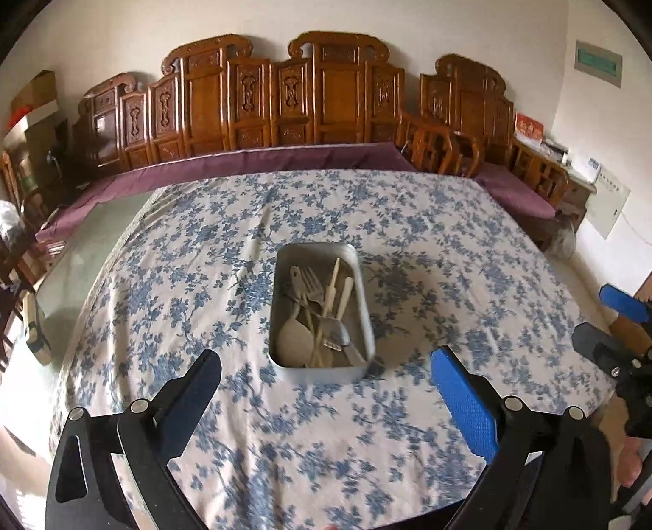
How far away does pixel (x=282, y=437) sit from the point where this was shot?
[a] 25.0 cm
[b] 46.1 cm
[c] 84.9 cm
a
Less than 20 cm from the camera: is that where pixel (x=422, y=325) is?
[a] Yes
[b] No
b
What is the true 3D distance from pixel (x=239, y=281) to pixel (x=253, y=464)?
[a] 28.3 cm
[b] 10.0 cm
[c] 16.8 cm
a
